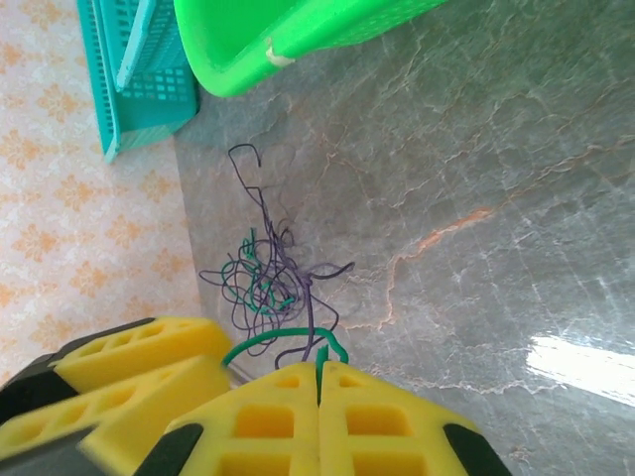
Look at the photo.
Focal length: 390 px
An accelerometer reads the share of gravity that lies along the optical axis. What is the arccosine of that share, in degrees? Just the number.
58
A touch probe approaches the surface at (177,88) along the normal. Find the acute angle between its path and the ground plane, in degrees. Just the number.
16
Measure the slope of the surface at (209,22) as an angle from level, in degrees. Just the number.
73
